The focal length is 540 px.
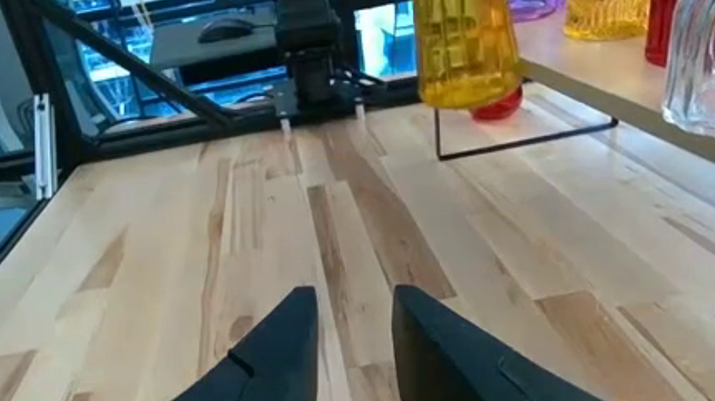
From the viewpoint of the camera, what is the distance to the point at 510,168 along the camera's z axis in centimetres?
56.3

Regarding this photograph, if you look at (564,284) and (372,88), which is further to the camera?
(372,88)

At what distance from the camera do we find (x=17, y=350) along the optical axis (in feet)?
1.245

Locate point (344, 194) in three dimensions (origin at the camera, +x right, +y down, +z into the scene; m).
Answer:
(-0.015, -0.006, 0.554)

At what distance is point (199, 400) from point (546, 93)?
0.763 metres

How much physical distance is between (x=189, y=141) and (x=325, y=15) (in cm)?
26.0

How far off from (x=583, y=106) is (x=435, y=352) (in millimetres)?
682

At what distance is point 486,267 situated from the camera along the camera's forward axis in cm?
41.3

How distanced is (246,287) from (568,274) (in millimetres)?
239

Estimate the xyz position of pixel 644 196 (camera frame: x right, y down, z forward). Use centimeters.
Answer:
(24.1, -0.3, 48.1)

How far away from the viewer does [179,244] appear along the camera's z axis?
1.636ft

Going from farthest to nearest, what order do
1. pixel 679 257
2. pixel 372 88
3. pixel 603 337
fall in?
pixel 372 88, pixel 679 257, pixel 603 337

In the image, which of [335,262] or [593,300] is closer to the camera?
[593,300]

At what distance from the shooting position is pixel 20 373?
354 millimetres

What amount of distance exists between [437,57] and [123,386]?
297 millimetres

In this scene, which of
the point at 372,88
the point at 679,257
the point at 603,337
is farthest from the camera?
the point at 372,88

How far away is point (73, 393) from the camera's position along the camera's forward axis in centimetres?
33.3

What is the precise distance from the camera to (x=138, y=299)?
0.425 m

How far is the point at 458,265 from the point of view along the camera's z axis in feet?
1.375

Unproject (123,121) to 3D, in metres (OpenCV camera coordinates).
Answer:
(-0.377, -0.127, 0.841)

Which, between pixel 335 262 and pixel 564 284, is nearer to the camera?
pixel 564 284

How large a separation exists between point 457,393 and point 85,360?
1.207 ft

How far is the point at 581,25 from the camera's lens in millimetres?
384
